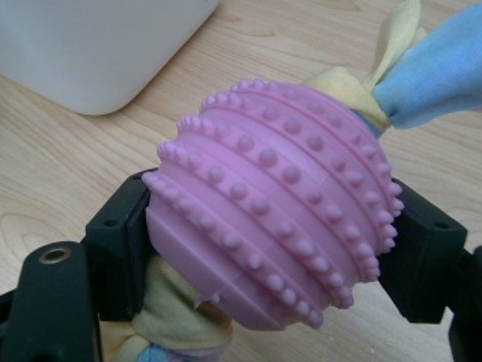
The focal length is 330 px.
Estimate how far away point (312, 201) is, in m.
0.060
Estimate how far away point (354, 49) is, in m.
0.250
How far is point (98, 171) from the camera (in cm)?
21.1
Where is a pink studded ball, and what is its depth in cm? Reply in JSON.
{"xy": [274, 205], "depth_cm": 6.0}
